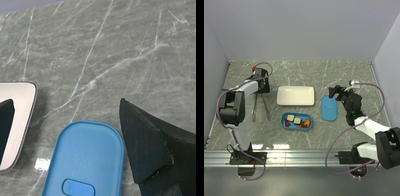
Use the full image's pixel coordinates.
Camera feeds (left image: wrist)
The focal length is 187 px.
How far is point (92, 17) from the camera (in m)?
0.431
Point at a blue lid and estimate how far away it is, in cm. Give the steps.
Location: (85, 162)
Opposite edges: (51, 158), (124, 158)
Apparent span = 124 - 51 = 73 px
Real span: about 10.5 cm
Distance = focal length * real span / apparent span = 187 * 10.5 / 73 = 26.9 cm
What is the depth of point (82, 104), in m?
0.320
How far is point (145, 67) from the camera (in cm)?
31.8
